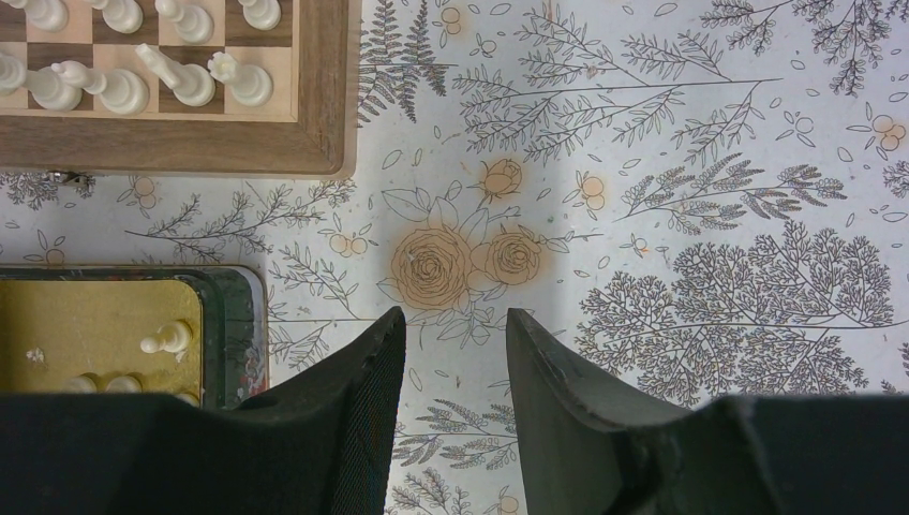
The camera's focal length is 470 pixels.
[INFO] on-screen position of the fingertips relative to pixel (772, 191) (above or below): below
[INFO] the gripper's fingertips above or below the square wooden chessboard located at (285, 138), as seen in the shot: below
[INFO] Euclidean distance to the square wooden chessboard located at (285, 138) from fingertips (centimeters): 12.2
